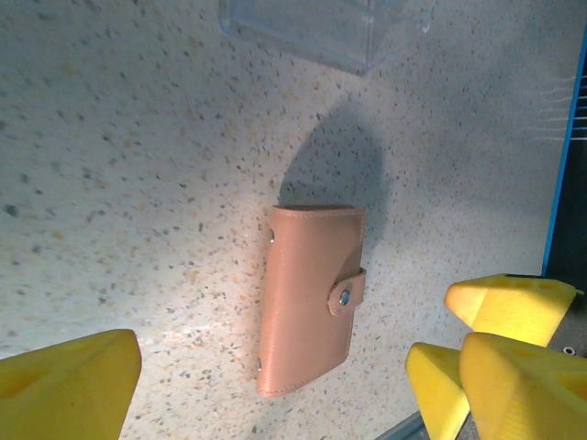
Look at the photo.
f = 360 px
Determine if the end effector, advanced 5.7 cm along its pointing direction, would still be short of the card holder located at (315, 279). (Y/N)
Y.

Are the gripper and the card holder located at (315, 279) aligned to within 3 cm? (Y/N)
N.

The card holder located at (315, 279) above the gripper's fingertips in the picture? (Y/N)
Y.

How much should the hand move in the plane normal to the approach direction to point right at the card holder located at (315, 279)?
Right: 0.9 cm; down: 4.8 cm.

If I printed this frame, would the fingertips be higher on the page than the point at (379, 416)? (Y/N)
Y.

